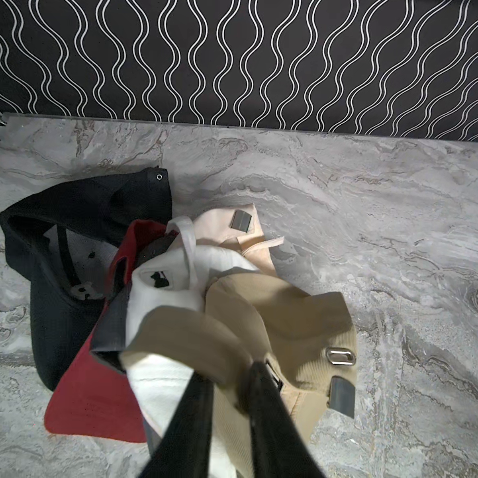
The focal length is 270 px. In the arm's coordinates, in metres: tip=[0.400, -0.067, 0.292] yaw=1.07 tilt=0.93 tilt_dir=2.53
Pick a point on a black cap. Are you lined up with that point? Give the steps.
Black cap: pixel (71, 248)
Where the gripper would land, going straight down: (232, 377)
Error right in the picture ~ -0.188 m
Error up in the picture ~ 0.142 m
Picture right, in the arm's axes = (cos(yaw), sin(yaw)) = (cos(1.07), sin(1.07)) = (0.480, 0.877)
Picture up, in the arm's axes = (-sin(yaw), cos(yaw)) = (-0.877, 0.480)
Move = error right * picture right + error up * picture up = -0.188 * (0.480, 0.877) + 0.142 * (-0.877, 0.480) = (-0.215, -0.097) m
Goal = tip + move = (0.400, -0.067) + (-0.215, -0.097) = (0.185, -0.164) m
Length of the move = sqrt((-0.215)**2 + (-0.097)**2) = 0.236 m
Lined up (within 0.02 m)? 0.236 >= 0.02, so no
